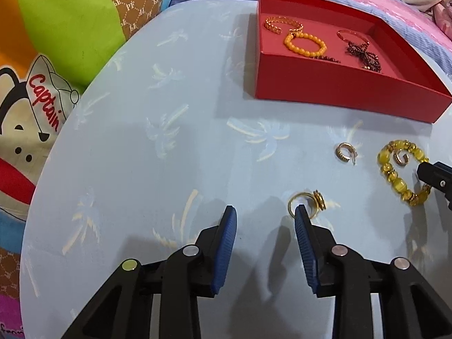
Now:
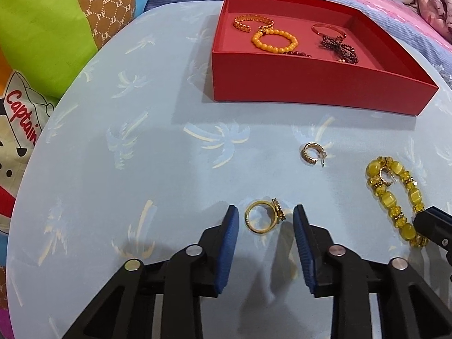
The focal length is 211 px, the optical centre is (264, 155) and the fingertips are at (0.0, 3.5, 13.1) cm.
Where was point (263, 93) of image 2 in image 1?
[301, 94]
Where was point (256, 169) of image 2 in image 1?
[295, 164]
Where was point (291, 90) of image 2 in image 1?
[326, 93]
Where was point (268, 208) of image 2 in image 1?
[309, 199]
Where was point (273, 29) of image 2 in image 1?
[303, 33]
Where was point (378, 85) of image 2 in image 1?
[399, 93]
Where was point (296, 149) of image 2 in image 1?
[331, 148]
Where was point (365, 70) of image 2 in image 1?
[388, 78]
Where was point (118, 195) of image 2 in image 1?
[160, 184]
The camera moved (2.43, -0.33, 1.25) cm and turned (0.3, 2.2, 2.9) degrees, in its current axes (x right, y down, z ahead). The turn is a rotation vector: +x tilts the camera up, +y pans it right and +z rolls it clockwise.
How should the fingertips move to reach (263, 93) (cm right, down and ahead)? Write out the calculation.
Match in image 1: (301, 94)
Lens distortion: small
With the camera's turn undone = (301, 94) rotated by (-0.3, -2.2, -2.9) degrees = (290, 94)
Disparity in x = 290 − 263 = 27 px
Pixels from centre = 290 − 264 = 26 px
Depth = (focal length × move right − pixels from centre × move ahead) ÷ disparity = (211 × 2.43 − 26 × 1.25) ÷ 27 = (512.73 − 32.5) ÷ 27 = 480.23 ÷ 27 = 17.8 cm
Right of the camera ≈ -0.1 cm
Down from the camera ≈ -5.4 cm
Offset = (right, down, depth) − fingertips = (-0.1, -5.4, 17.8) − (0.0, 3.5, 13.1) = (-0.1, -8.9, 4.7) cm
Would the fingertips close on that exact spot? no
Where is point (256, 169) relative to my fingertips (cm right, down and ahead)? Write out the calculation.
Match in image 1: (295, 164)
Lens distortion: small
With the camera's turn undone = (295, 164) rotated by (-0.3, -2.2, -2.9) degrees = (287, 164)
Disparity in x = 287 − 256 = 31 px
Pixels from centre = 287 − 264 = 23 px
Depth = (focal length × move right − pixels from centre × move ahead) ÷ disparity = (211 × 2.43 − 23 × 1.25) ÷ 31 = (512.73 − 28.75) ÷ 31 = 483.98 ÷ 31 = 15.6 cm
Right of the camera = (x − centre x) × depth ÷ focal length = (256 − 264) × 15.6 ÷ 211 = -0.6 cm
Down from the camera = (y − centre y) × depth ÷ focal length = (169 − 155) × 15.6 ÷ 211 = 1.0 cm
Offset = (right, down, depth) − fingertips = (-0.6, 1.0, 15.6) − (0.0, 3.5, 13.1) = (-0.6, -2.5, 2.5) cm
Would the fingertips close on that exact spot? no
